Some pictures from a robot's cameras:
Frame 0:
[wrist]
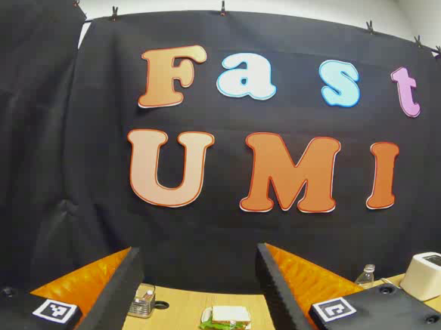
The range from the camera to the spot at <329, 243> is 32.3 inches.
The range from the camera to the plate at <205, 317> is 22.9 inches.
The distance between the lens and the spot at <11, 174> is 19.8 inches.
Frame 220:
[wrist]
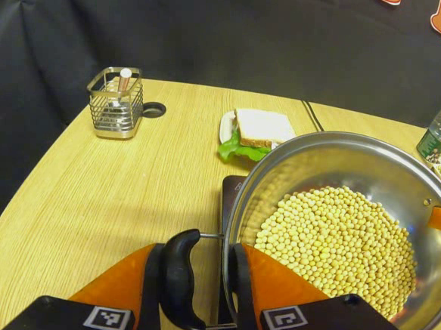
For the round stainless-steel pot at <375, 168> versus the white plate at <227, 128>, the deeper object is the white plate.
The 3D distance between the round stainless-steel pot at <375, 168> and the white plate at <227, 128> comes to 10.8 inches.
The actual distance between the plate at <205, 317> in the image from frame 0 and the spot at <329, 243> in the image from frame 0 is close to 21.1 inches.
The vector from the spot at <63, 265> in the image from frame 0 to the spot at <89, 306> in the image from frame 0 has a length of 34.8 inches.
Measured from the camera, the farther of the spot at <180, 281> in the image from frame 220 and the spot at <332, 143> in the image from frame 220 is the spot at <332, 143> in the image from frame 220.
